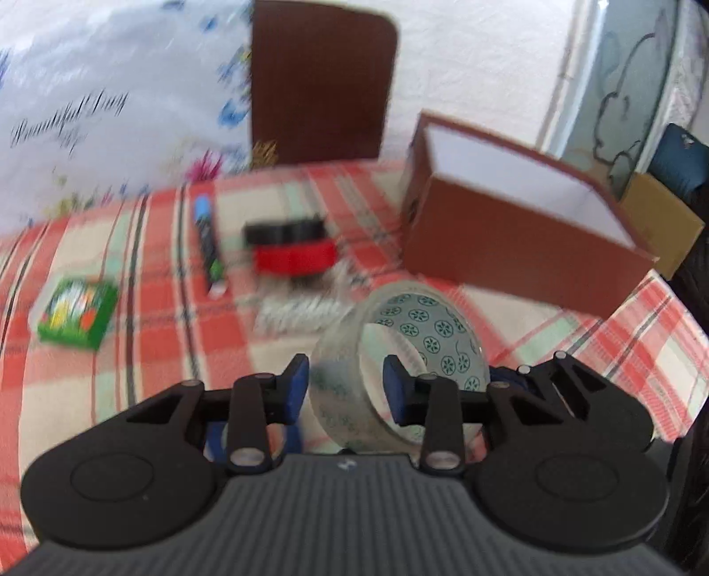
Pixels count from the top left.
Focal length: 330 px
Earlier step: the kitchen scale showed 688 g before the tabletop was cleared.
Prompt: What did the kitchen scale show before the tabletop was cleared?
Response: 688 g

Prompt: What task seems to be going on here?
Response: The gripper seems to be picking up an item from the table, perhaps to move it.

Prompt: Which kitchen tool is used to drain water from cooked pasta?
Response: A colander

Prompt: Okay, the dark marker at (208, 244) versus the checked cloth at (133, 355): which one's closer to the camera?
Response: the checked cloth

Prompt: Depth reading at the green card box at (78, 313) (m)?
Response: 0.191 m

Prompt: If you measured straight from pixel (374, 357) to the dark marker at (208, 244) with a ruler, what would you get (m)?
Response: 0.173 m

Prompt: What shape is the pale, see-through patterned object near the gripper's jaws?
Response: A hollow cylinder

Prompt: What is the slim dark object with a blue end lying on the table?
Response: A marker or pen

